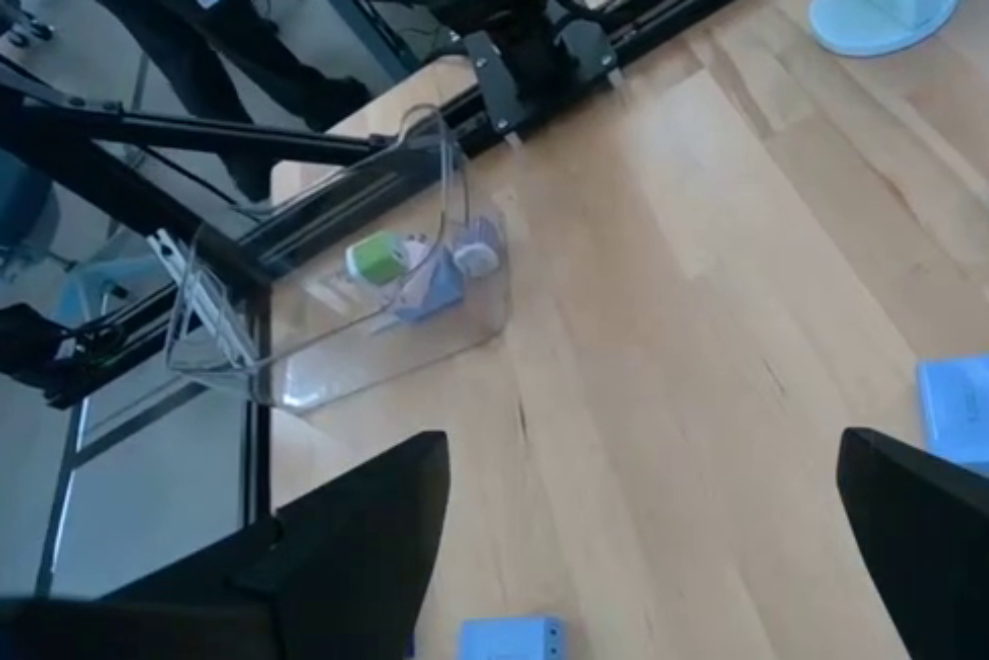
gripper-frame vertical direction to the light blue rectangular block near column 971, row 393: down
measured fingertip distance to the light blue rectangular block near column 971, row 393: 27.8 cm
